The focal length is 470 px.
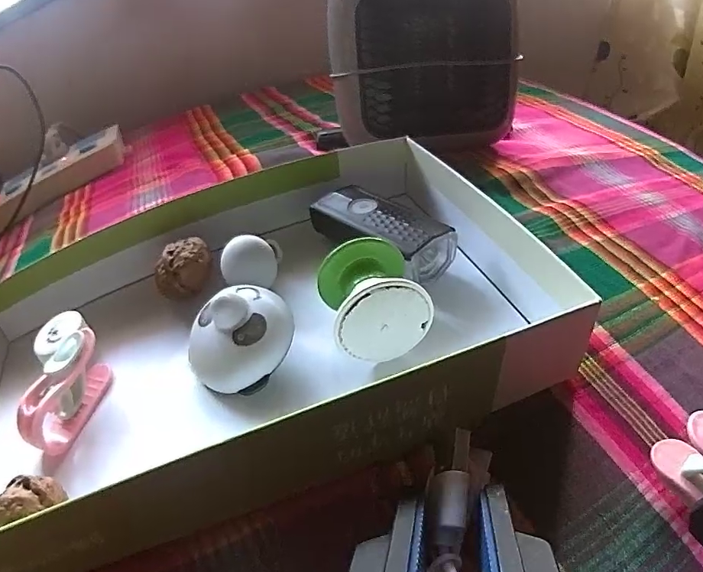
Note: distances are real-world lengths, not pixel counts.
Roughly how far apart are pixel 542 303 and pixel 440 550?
0.322ft

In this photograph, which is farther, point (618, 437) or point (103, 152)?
point (103, 152)

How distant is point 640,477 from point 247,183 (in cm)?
20.5

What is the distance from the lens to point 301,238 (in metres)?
0.231

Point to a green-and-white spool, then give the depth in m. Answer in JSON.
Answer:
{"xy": [374, 303], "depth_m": 0.146}

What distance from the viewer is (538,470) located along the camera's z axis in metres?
0.125

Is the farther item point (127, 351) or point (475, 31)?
point (475, 31)

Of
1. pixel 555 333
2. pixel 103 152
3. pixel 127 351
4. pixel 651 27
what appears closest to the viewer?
pixel 555 333

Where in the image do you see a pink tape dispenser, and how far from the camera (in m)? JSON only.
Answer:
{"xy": [61, 388], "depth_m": 0.149}

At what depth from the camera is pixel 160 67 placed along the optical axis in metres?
0.482

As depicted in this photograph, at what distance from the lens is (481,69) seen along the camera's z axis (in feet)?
0.869

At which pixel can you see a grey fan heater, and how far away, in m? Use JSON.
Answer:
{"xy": [424, 66], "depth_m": 0.263}

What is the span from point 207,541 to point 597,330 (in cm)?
16.0

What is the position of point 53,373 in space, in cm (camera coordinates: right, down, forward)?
(-11.5, 2.6, 15.2)

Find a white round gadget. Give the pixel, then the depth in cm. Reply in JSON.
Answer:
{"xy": [241, 349], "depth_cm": 15.5}

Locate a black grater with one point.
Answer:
[386,231]

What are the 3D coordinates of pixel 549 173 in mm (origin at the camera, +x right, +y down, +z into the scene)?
(119, -75, 273)

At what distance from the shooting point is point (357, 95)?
273 millimetres

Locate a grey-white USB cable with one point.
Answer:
(451, 548)

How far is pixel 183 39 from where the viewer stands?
1.561 ft

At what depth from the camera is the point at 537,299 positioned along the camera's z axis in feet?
0.530

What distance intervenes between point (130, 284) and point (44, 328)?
5.2 centimetres

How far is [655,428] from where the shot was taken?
129 mm
